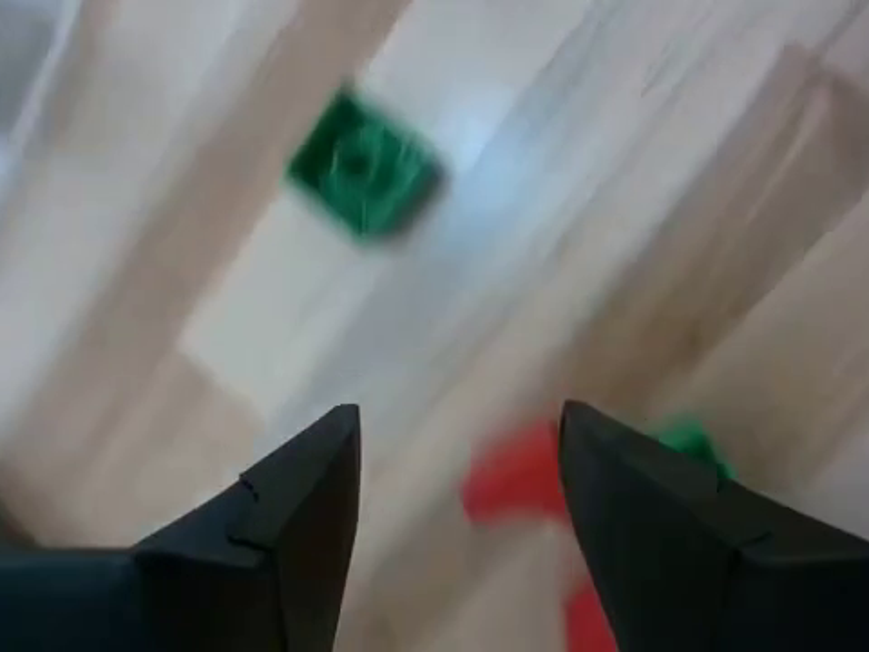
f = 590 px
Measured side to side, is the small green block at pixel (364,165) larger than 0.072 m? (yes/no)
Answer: no
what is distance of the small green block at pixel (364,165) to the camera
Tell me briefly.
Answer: Estimated at 0.157 m.
